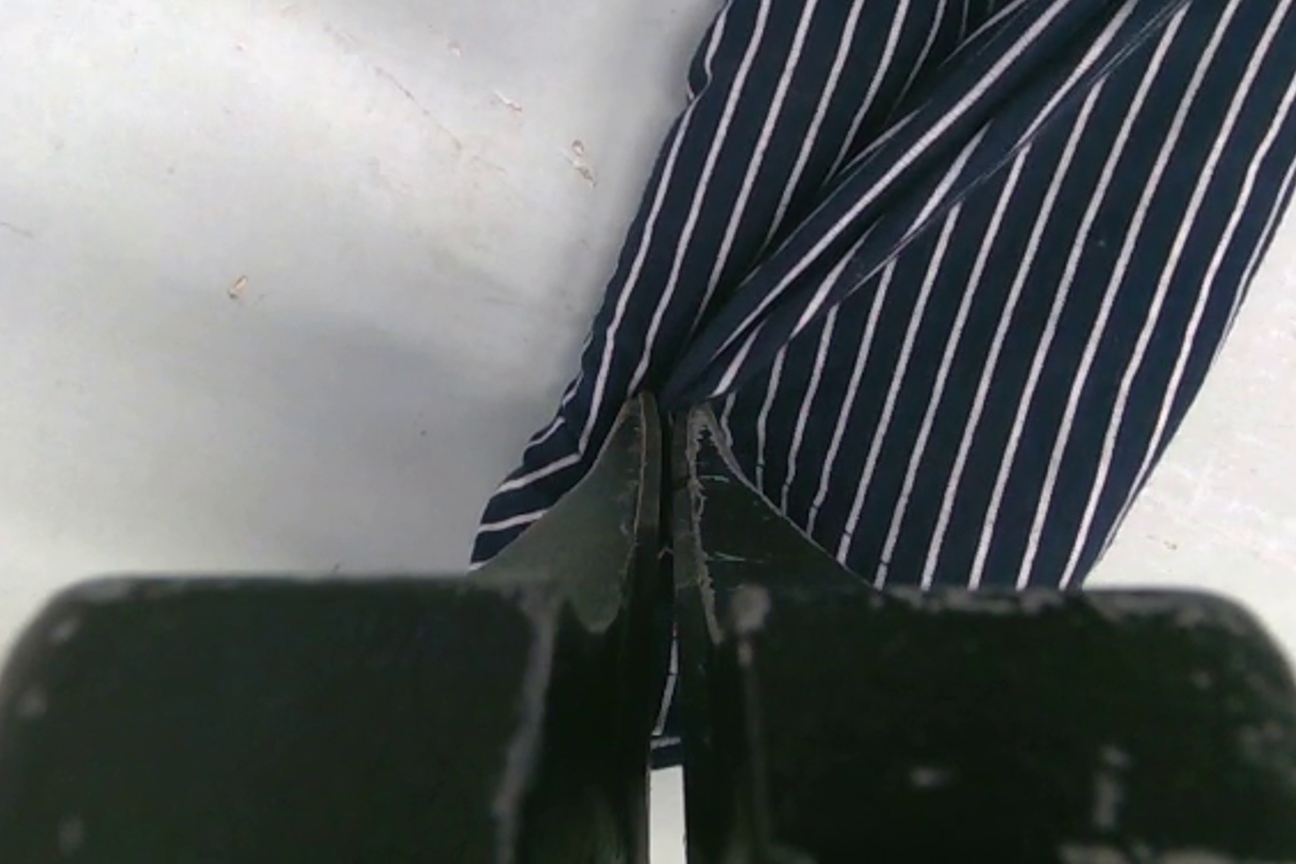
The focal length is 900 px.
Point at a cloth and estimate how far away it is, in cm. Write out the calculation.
Position in the image: (1042, 26)
Edge pixels: (692, 62), (1247, 285)
Size in pixels = √((1247 - 692)² + (285 - 62)²) = 598 px
Real size ≈ 9.7 cm
Depth = focal length × real size / size in pixels = 900 × 9.7 / 598 = 14.6 cm
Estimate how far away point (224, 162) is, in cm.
15.5
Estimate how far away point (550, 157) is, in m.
0.152
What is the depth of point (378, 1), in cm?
15.0
